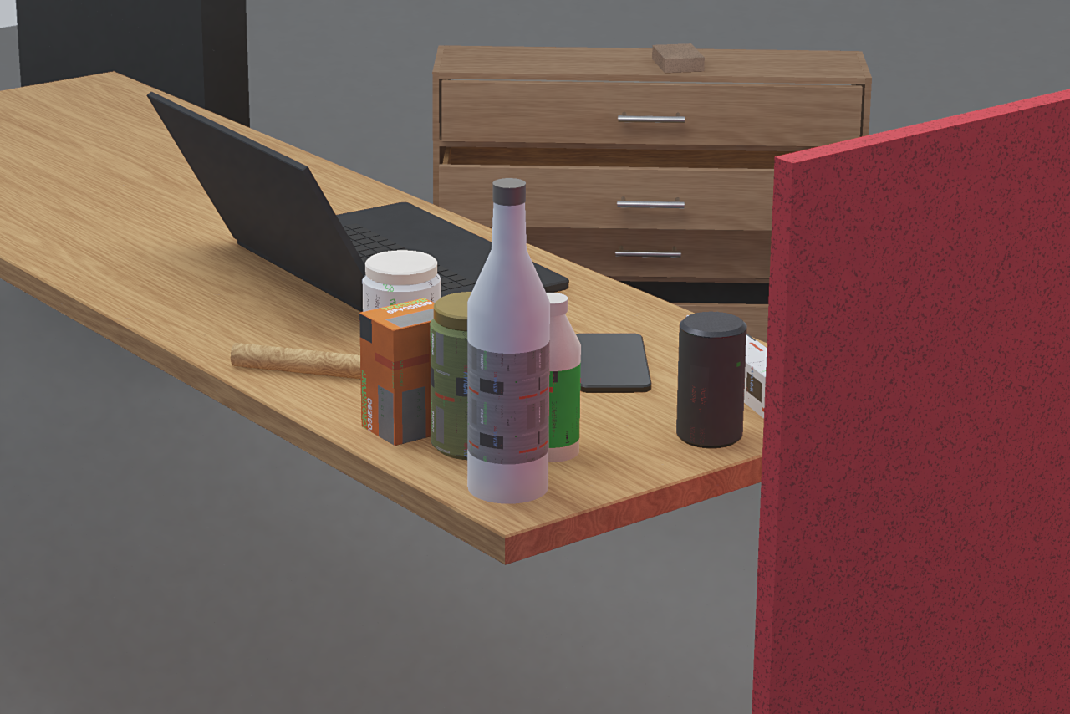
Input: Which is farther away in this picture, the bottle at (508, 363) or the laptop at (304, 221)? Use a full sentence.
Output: Ranking the bottle at (508, 363) and the laptop at (304, 221) by depth, the farther comes out as the laptop.
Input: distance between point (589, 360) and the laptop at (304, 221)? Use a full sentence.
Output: distance from point (589, 360) to the laptop at (304, 221) is roughly 0.36 metres
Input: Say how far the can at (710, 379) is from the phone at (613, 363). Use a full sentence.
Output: The distance from the can at (710, 379) to the phone at (613, 363) is 0.24 metres.
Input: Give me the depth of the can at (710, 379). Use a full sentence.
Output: From the lens, the can at (710, 379) is about 2.57 metres away.
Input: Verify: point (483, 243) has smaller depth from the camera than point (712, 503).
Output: Yep
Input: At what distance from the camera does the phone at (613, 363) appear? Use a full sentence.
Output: Seen from the camera, the phone at (613, 363) lies at a depth of 2.80 metres.
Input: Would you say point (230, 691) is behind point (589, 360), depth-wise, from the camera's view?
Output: Yep
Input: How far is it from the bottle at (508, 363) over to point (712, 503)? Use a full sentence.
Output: The vector from the bottle at (508, 363) to point (712, 503) has a length of 1.86 metres.
